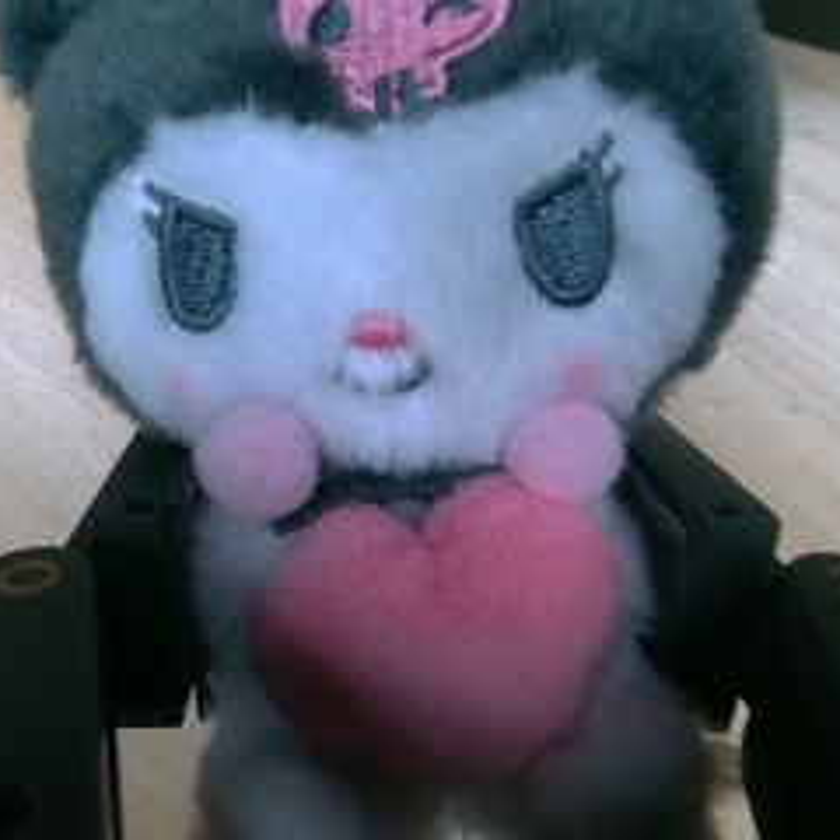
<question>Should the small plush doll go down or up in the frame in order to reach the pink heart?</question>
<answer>Down.</answer>
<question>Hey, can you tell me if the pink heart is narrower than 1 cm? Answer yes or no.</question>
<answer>No.</answer>
